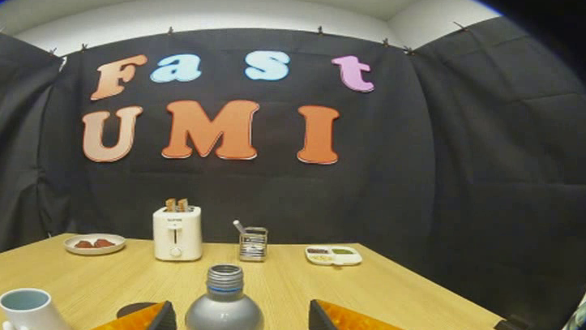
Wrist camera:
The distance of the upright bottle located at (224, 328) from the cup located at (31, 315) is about 23 cm.
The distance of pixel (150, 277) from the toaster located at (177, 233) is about 17 cm.
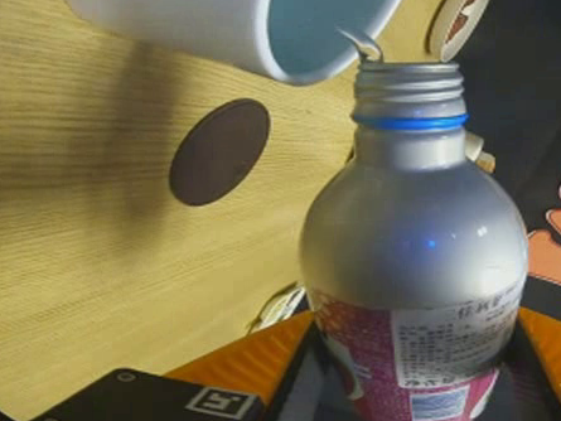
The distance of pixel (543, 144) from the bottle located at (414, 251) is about 87 cm.
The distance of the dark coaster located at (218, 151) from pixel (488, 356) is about 27 cm.
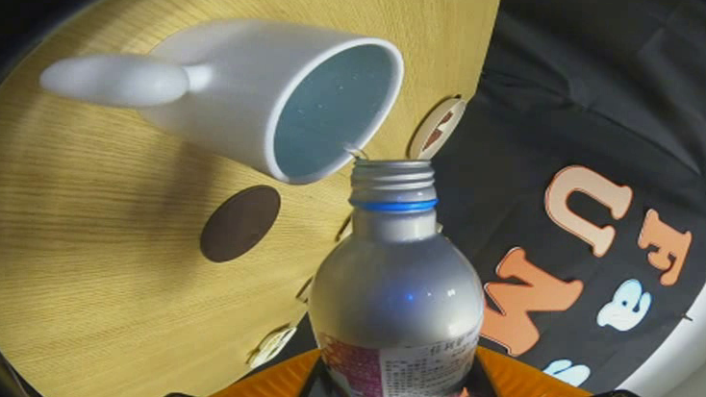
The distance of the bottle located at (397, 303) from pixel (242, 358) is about 54 cm.
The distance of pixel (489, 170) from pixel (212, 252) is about 81 cm.
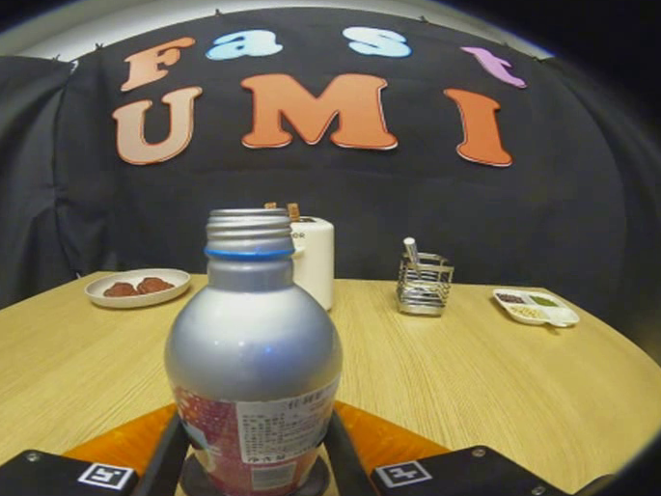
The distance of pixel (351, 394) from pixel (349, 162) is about 61 cm.
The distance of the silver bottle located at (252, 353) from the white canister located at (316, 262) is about 40 cm.
